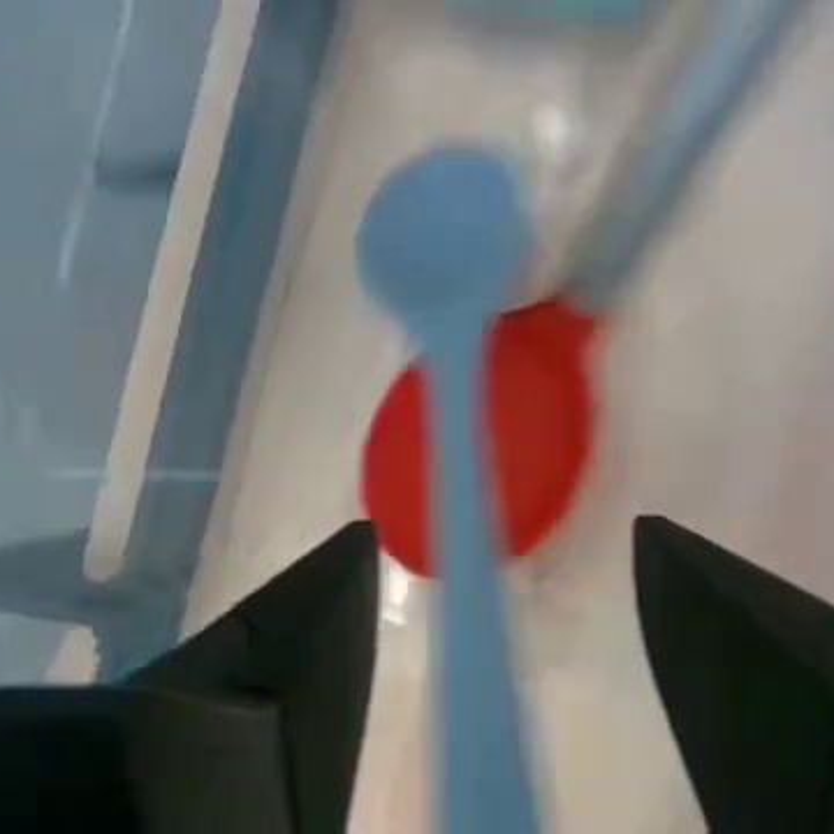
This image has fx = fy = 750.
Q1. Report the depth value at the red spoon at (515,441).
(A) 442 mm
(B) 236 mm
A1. B

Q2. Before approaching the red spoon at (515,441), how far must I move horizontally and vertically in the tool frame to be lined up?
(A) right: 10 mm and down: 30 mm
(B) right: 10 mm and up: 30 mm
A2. A

